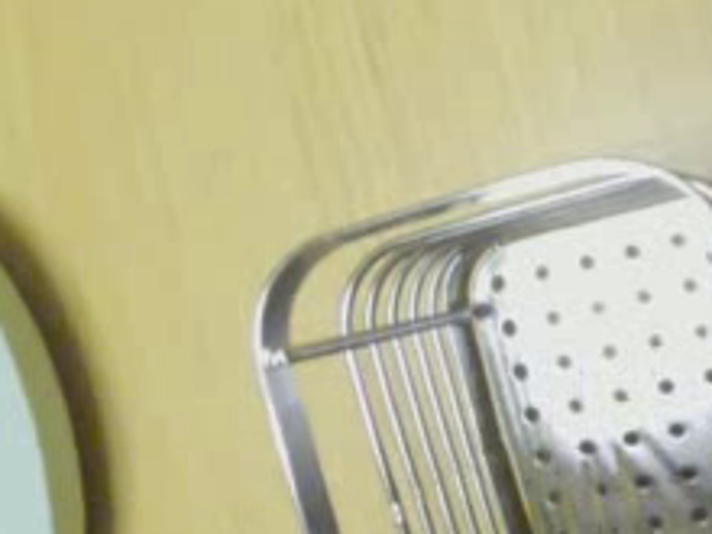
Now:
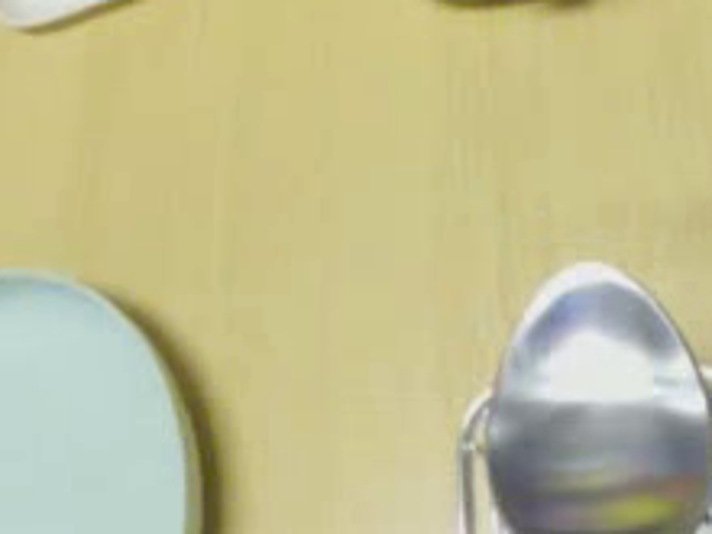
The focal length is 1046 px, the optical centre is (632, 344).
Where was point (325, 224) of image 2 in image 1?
[133, 14]
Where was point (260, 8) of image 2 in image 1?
out of view
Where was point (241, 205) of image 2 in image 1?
[35, 17]
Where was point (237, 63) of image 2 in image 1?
out of view
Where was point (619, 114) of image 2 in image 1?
out of view
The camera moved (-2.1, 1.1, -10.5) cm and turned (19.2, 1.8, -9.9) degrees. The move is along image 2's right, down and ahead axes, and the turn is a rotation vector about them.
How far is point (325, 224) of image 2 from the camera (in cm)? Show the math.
Same point in image 1: (133, 14)
Lens distortion: too large to triangulate
Depth ≈ 38.8 cm
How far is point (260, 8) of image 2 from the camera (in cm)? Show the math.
Same point in image 1: out of view, so can't triangulate
Depth ≈ 42.7 cm
